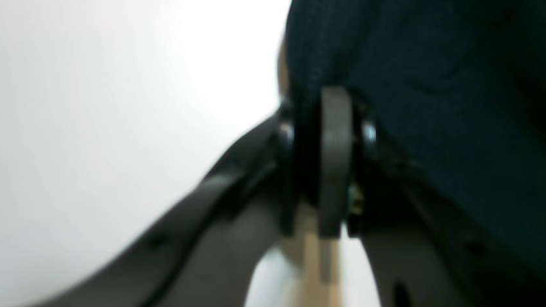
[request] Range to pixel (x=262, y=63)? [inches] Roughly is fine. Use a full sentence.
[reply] The estimated depth of pixel (x=262, y=63) from the camera is 5 inches.
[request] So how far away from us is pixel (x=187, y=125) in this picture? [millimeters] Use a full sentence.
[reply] From the lens, pixel (x=187, y=125) is about 116 millimeters away.
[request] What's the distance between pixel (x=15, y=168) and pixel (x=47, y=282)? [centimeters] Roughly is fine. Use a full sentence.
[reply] The distance of pixel (x=15, y=168) from pixel (x=47, y=282) is about 3 centimeters.
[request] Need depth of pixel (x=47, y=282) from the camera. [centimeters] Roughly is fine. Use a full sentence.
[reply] Along the camera's viewing axis, pixel (x=47, y=282) is 11 centimeters out.
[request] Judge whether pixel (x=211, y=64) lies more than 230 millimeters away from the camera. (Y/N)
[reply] N.
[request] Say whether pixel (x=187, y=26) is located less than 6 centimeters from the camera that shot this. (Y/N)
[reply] N.
